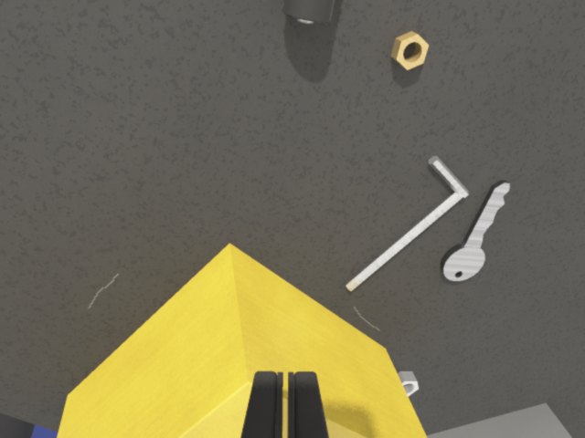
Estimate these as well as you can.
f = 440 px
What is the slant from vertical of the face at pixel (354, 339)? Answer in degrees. 0 degrees
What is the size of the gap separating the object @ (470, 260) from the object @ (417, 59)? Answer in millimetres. 67 millimeters
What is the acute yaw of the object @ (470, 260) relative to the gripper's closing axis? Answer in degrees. 86 degrees
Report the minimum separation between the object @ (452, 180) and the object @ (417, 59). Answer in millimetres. 38 millimeters
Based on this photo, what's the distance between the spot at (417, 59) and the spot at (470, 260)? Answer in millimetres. 99 millimeters
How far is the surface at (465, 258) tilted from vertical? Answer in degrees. 90 degrees
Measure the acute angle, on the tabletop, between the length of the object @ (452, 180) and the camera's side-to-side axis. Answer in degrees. 45 degrees
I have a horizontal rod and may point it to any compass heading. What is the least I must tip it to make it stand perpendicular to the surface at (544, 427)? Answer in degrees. 0 degrees
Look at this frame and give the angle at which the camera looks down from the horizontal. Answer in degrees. 55 degrees
